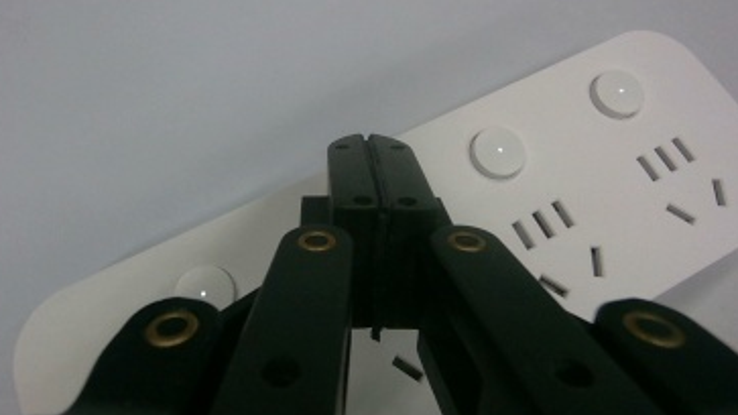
Question: 3 centimeters of clearance, enough for the round button at (499, 157)?
Answer: Yes

